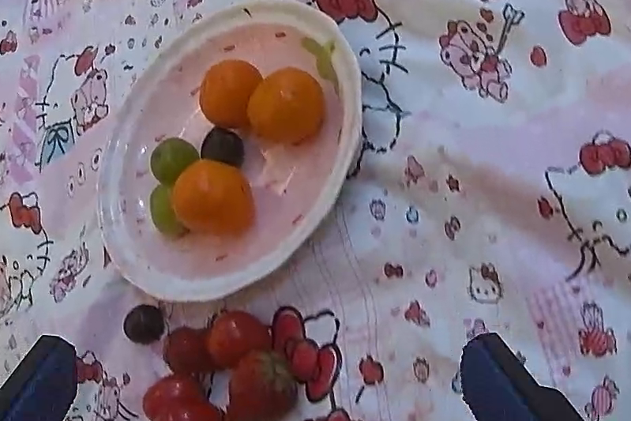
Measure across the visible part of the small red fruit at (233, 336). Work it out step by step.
Physical size: about 3.1 cm
Edges: (208, 350), (262, 322)
Size in the image = sqrt((262 - 208)^2 + (350 - 322)^2) = 61 px
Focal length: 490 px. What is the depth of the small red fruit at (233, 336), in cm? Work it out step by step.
Distance from the camera = focal length * physical size / size in the image = 490 * 3.1 / 61 = 24.9 cm
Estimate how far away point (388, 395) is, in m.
0.193
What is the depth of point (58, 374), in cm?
9.7
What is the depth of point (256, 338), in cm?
23.5
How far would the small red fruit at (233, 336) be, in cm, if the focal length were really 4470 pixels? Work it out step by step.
Distance from the camera = focal length * physical size / size in the image = 4470 * 3.1 / 61 = 227.2 cm
